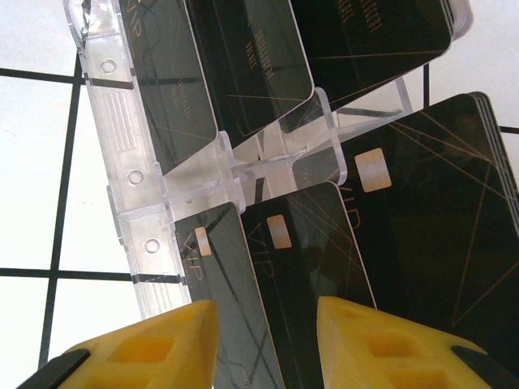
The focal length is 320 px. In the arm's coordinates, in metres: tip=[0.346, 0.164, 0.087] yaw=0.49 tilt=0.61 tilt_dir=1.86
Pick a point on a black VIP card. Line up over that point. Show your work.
Black VIP card: pixel (300, 238)
Going straight down, the gripper lands at: (262, 310)
Gap right in the picture ≈ 0.010 m
Gap up in the picture ≈ 0.022 m
Picture right, in the arm's axes = (cos(yaw), sin(yaw)) = (cos(0.49), sin(0.49)) = (0.882, 0.471)
Picture up, in the arm's axes = (-sin(yaw), cos(yaw)) = (-0.471, 0.882)
Move = gap right × picture right + gap up × picture up = 0.010 × (0.882, 0.471) + 0.022 × (-0.471, 0.882) = (-0.002, 0.024) m
Goal = tip + move = (0.346, 0.164) + (-0.002, 0.024) = (0.344, 0.188) m
Length of the move = √((-0.002)² + 0.024²) = 0.024 m
Lined up to begin with (within 0.02 m)? 0.024 ≥ 0.02, so no
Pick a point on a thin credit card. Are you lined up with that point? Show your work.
Thin credit card: pixel (433, 198)
Going straight down, the gripper lands at: (262, 310)
Gap right in the picture ≈ 0.037 m
Gap up in the picture ≈ 0.031 m
Picture right, in the arm's axes = (cos(yaw), sin(yaw)) = (cos(0.49), sin(0.49)) = (0.882, 0.471)
Picture up, in the arm's axes = (-sin(yaw), cos(yaw)) = (-0.471, 0.882)
Move = gap right × picture right + gap up × picture up = 0.037 × (0.882, 0.471) + 0.031 × (-0.471, 0.882) = (0.018, 0.045) m
Goal = tip + move = (0.346, 0.164) + (0.018, 0.045) = (0.364, 0.209) m
Length of the move = √(0.018² + 0.045²) = 0.048 m
Lined up (within 0.02 m)? 0.048 ≥ 0.02, so no
